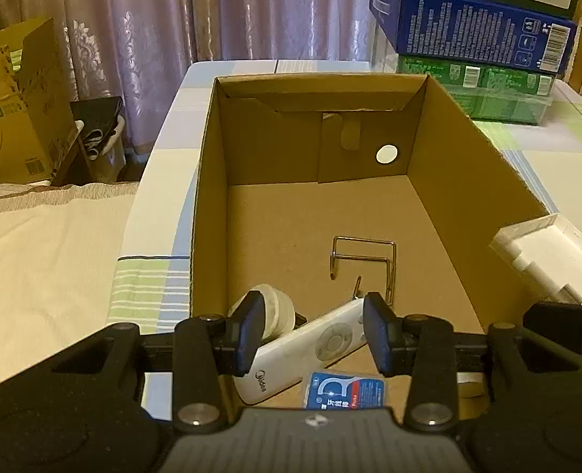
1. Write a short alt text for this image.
Black gripper fingers reaching over an open cardboard box with a few small items inside.
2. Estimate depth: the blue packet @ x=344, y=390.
9.6 inches
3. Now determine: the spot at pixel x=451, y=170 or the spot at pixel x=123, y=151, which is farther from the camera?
the spot at pixel x=123, y=151
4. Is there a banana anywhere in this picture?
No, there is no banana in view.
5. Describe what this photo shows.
A black gripper is held over an open cardboard box containing a long white object, a bent metal piece, a round white item and a small blue-labelled item, with more boxes on the table behind.
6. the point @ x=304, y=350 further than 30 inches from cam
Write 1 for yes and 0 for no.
0
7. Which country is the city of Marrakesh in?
Marrakesh is in Morocco.
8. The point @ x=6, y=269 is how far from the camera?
26.8 inches
